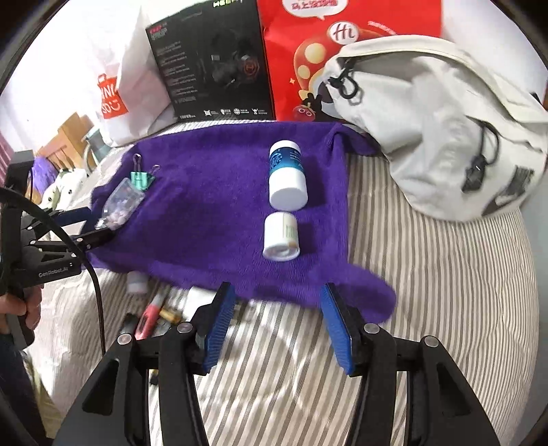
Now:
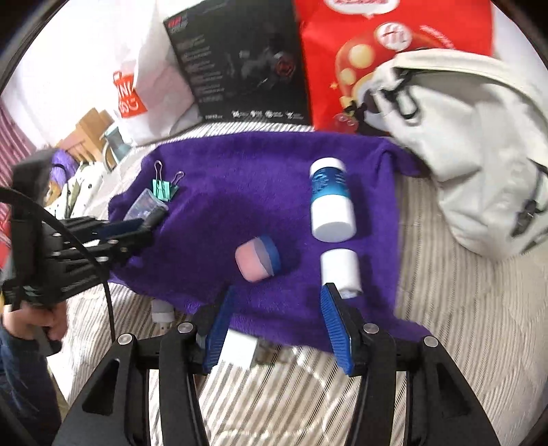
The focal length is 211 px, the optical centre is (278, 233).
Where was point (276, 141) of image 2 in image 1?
[241, 131]
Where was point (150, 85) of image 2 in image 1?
[131, 87]
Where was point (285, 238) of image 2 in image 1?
[247, 211]
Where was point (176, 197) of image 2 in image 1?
[152, 186]
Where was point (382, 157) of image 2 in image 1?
[334, 138]
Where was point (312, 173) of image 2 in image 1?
[270, 154]
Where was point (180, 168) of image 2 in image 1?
[156, 161]
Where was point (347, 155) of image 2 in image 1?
[303, 140]
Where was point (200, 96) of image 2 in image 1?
[175, 97]
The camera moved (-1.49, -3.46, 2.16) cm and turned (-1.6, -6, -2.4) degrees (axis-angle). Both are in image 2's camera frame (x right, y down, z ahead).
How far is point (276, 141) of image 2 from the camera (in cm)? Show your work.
In image 1: (241, 131)
Lens distortion: too large to triangulate
Depth ≈ 23.5 cm
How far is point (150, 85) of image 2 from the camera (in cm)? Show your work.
In image 1: (131, 87)
Lens distortion: too large to triangulate
Depth ≈ 23.6 cm
